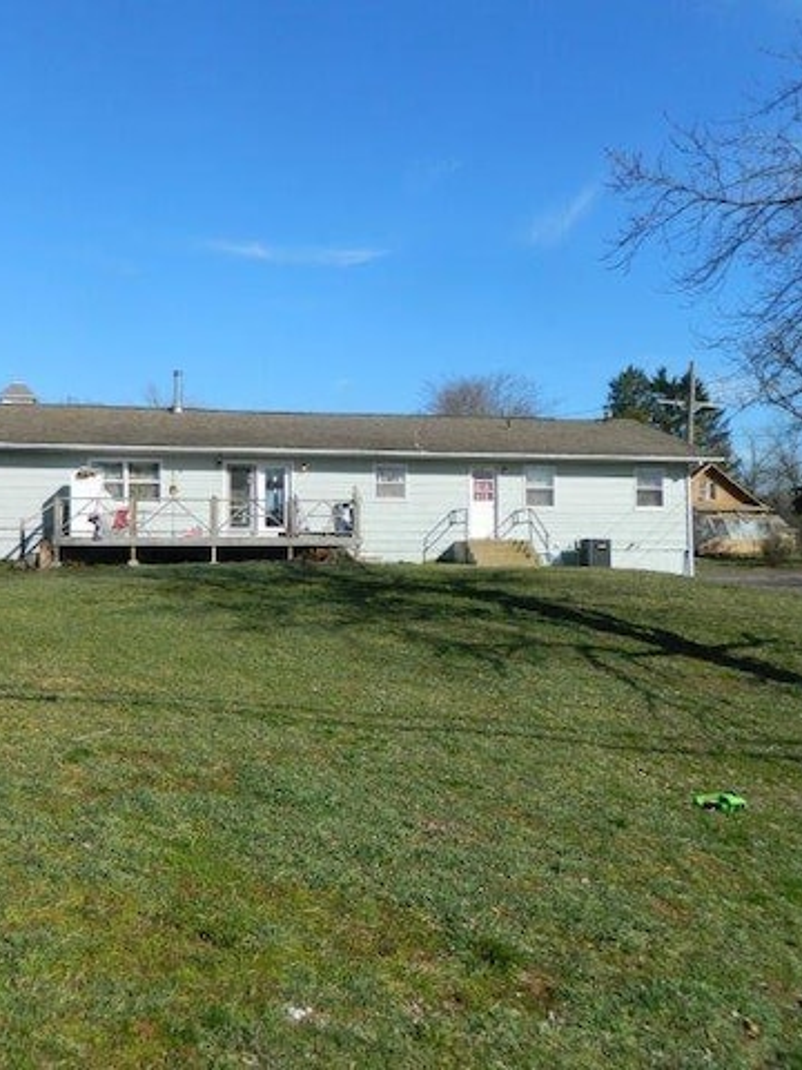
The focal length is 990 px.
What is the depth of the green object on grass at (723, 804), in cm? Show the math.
Endpoints: (692, 802), (747, 802)
Real span ≈ 32.4 cm
Span in the image = 747 - 692 = 55 px
Distance = focal length * real span / span in the image = 990 * 32.4 / 55 = 583.2 cm
